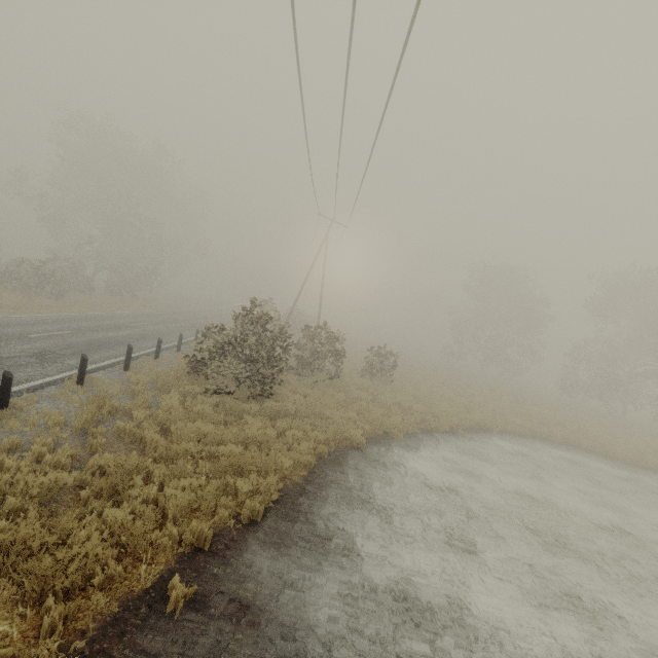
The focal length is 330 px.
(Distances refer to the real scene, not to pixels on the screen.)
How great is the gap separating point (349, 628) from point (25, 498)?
17.4 feet

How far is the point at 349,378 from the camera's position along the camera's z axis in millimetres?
19891

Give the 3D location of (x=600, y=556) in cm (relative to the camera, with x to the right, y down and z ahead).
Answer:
(692, 579, 837)

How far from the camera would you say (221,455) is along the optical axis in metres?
8.17

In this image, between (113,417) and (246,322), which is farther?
(246,322)

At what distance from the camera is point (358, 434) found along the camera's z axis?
11305 mm

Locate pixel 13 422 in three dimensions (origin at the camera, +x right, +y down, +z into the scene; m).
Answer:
(-7.09, 2.09, 7.40)

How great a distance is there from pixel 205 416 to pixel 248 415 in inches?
51.1

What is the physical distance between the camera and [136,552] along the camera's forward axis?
16.5 ft

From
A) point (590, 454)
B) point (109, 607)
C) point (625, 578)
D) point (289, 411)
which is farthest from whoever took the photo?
point (590, 454)

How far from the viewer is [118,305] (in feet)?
95.9

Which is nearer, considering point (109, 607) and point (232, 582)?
point (109, 607)

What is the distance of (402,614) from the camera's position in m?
5.27

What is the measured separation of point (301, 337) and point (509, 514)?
11.9 metres

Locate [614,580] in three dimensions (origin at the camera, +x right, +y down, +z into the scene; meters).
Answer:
(6.54, 5.76, 7.54)

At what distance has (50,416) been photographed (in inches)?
300

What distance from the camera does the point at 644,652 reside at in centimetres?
573

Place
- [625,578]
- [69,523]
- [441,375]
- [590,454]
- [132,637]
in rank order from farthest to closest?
[441,375] → [590,454] → [625,578] → [69,523] → [132,637]

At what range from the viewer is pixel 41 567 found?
402cm

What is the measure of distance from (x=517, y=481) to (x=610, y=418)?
23.5 m

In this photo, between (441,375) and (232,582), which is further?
(441,375)
